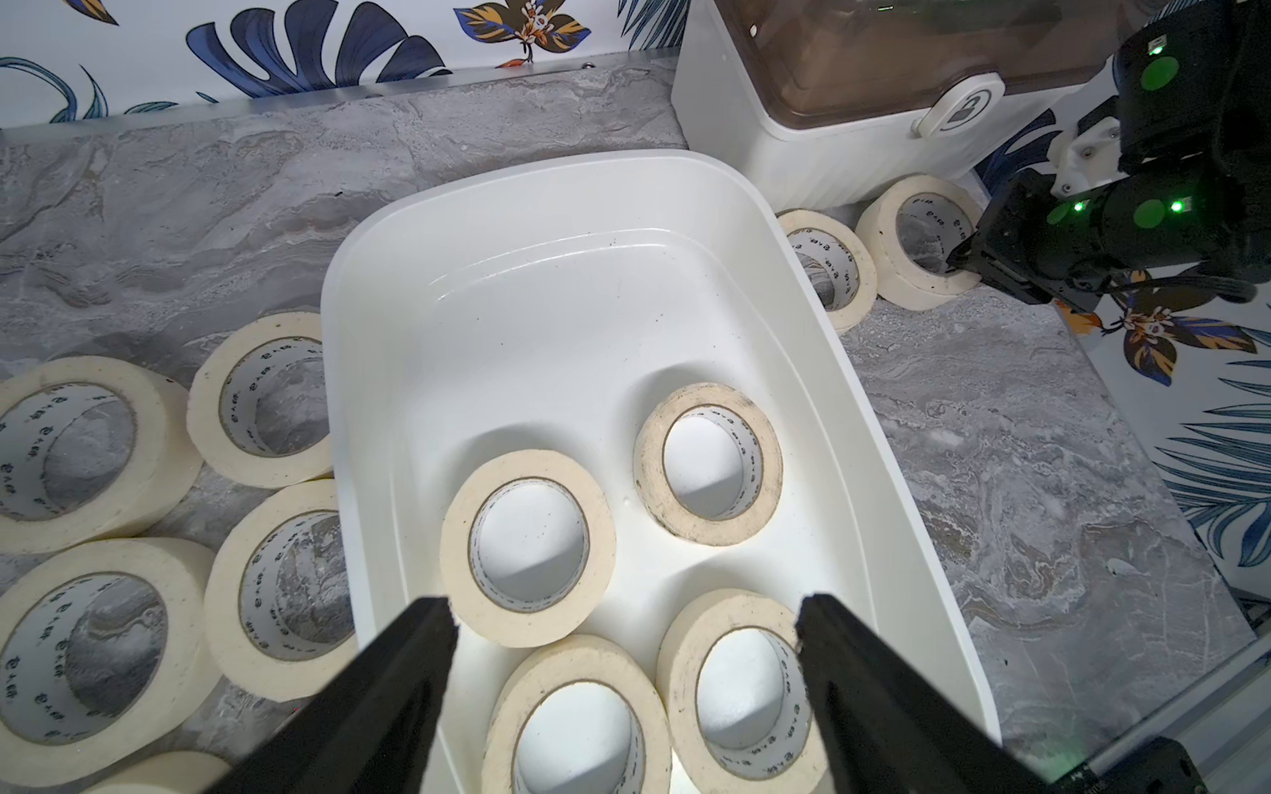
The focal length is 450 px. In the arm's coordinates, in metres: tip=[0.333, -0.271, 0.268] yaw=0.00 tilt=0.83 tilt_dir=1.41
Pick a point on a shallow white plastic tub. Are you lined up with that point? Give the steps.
Shallow white plastic tub: pixel (549, 290)
Going straight down, the gripper lands at: (569, 569)
Error right in the image ~ -0.026 m
Error up in the image ~ 0.213 m
Image right, in the arm's axes = (cos(yaw), sin(yaw)) = (cos(0.00), sin(0.00)) = (1.000, 0.000)
Image up, in the arm's axes = (-sin(yaw), cos(yaw)) = (0.000, 1.000)
Move = error right * image right + error up * image up = -0.026 * (1.000, 0.000) + 0.213 * (0.000, 1.000) = (-0.026, 0.213) m
Goal = tip + move = (0.333, -0.271) + (-0.026, 0.213) = (0.307, -0.058) m
Length of the move = sqrt((-0.026)**2 + 0.213**2) = 0.215 m
Lined up (within 0.02 m)? 0.215 >= 0.02, so no
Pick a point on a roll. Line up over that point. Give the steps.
Roll: pixel (139, 486)
Going straight down, the gripper lands at: (569, 569)
Error right in the image ~ -0.268 m
Error up in the image ~ 0.048 m
Image right, in the arm's axes = (cos(yaw), sin(yaw)) = (cos(0.00), sin(0.00)) = (1.000, 0.000)
Image up, in the arm's axes = (-sin(yaw), cos(yaw)) = (0.000, 1.000)
Move = error right * image right + error up * image up = -0.268 * (1.000, 0.000) + 0.048 * (0.000, 1.000) = (-0.268, 0.048) m
Goal = tip + move = (0.333, -0.271) + (-0.268, 0.048) = (0.065, -0.223) m
Length of the move = sqrt((-0.268)**2 + 0.048**2) = 0.272 m
Lined up before moving (within 0.02 m)? 0.272 >= 0.02, so no
